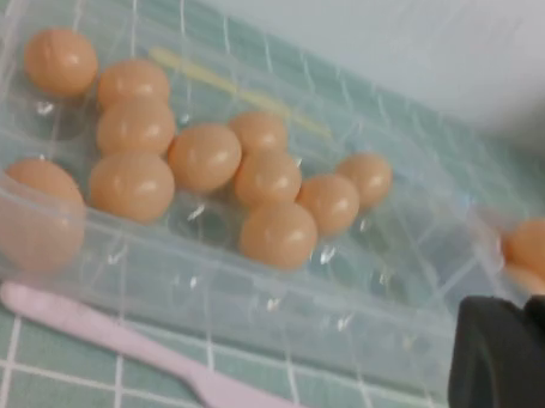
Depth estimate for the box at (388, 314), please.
Maybe 35.9 cm.

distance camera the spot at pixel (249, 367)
Roughly 36.7 cm from the viewpoint.

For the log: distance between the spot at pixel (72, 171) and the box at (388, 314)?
~18.8 cm

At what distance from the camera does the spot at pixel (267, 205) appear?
I'd estimate 42.6 cm.

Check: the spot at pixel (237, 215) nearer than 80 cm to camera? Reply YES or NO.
YES

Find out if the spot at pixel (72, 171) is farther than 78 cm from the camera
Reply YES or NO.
NO

